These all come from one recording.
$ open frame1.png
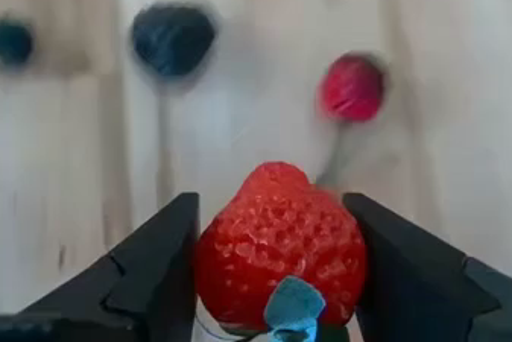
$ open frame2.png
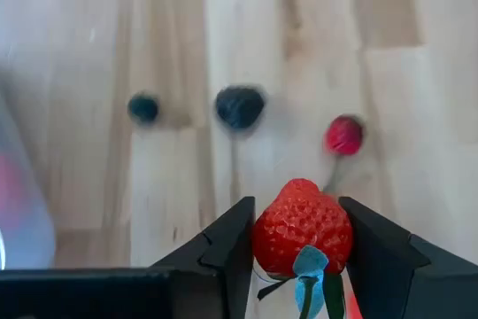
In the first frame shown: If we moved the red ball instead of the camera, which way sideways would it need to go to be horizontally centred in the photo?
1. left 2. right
1.
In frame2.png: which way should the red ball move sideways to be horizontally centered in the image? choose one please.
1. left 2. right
1.
